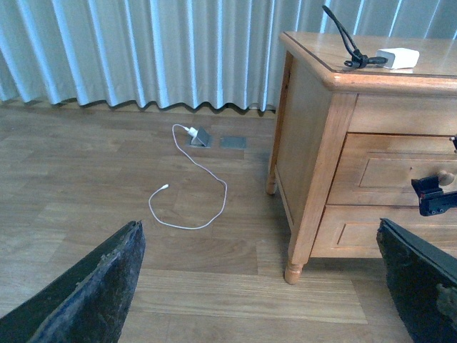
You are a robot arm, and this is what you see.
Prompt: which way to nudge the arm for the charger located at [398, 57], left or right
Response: Right.

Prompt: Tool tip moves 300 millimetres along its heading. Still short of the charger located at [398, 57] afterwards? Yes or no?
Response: Yes.

